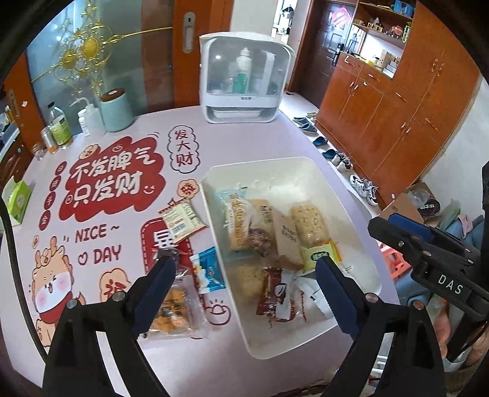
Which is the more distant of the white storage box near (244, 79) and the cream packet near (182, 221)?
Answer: the white storage box
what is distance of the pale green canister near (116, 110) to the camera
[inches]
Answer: 17.2 inches
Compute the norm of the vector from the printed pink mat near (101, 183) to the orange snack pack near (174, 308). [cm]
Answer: 36.3 centimeters
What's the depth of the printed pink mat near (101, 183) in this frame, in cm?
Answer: 37.5 centimeters
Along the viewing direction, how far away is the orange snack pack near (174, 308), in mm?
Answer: 228 millimeters
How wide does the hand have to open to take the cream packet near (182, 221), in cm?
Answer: 5.9 centimeters
